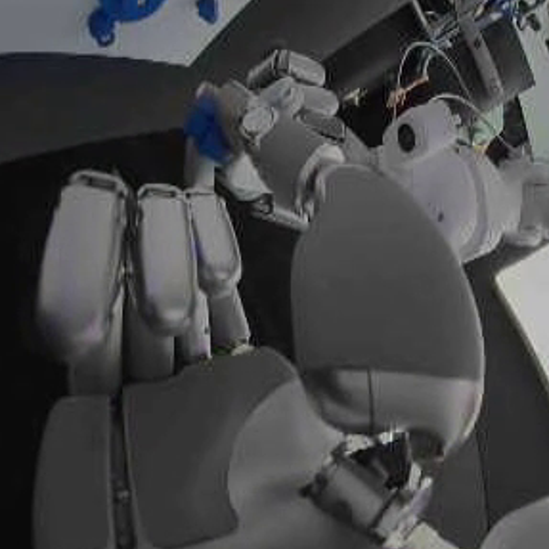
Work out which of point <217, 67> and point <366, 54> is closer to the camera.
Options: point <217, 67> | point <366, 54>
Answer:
point <217, 67>
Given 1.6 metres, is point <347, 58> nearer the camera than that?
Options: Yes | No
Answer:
Yes
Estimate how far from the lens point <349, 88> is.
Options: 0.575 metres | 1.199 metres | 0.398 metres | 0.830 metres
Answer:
1.199 metres
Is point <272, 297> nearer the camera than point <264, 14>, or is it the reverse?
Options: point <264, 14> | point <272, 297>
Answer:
point <264, 14>
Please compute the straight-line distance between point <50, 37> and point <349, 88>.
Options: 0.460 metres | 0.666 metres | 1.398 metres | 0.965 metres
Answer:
1.398 metres
